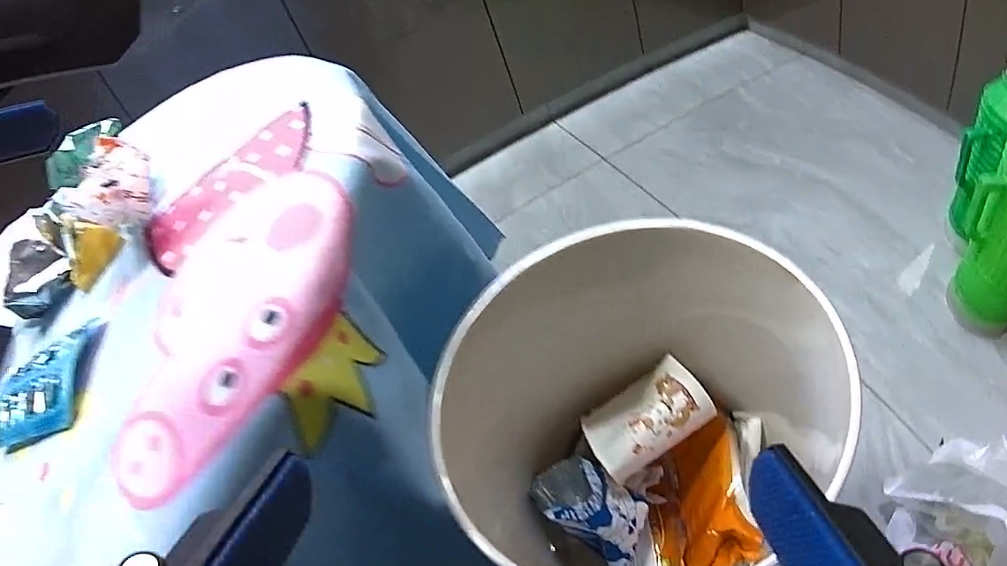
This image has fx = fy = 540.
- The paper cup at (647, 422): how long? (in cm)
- At its longest, the paper cup at (647, 422) measures roughly 8.3 cm.
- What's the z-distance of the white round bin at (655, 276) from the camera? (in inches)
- The distance between the lens and the white round bin at (655, 276) is 12.2 in.
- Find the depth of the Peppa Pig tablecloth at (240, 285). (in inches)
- The Peppa Pig tablecloth at (240, 285) is at a depth of 7.6 in.
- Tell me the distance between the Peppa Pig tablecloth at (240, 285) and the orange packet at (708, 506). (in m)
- As the crow flies, the Peppa Pig tablecloth at (240, 285) to the orange packet at (708, 506) is 0.304 m.
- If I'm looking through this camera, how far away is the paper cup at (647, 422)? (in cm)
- The paper cup at (647, 422) is at a depth of 34.5 cm.
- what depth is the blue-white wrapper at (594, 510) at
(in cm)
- The distance between the lens and the blue-white wrapper at (594, 510) is 31.8 cm.
